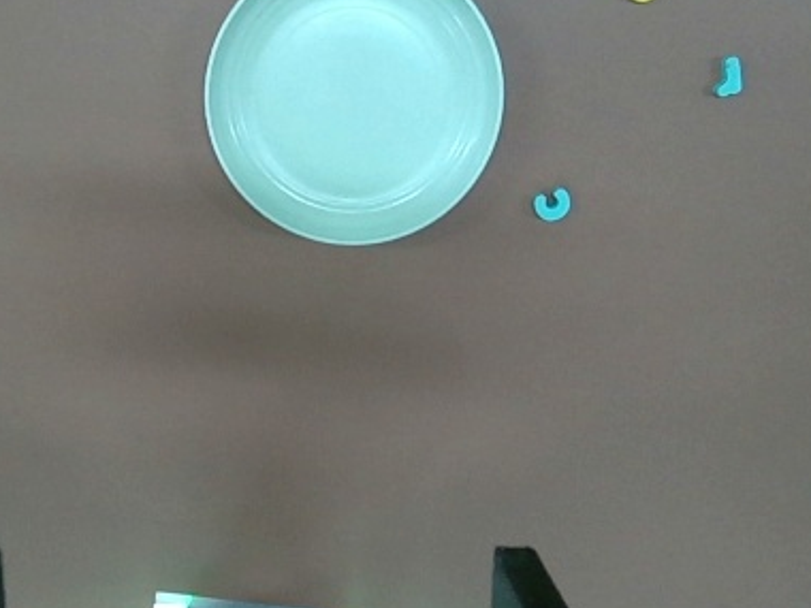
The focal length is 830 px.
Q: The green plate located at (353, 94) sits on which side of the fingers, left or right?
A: Right!
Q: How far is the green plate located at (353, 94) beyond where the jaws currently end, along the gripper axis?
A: 413 mm more.
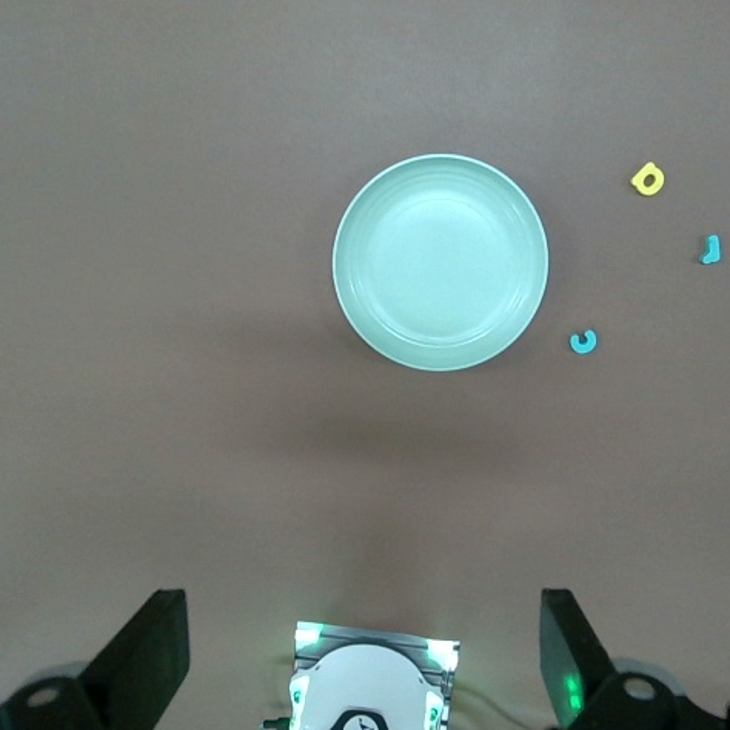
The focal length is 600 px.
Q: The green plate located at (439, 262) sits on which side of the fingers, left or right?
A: Right!
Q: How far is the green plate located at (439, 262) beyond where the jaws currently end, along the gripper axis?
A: 413 mm more.
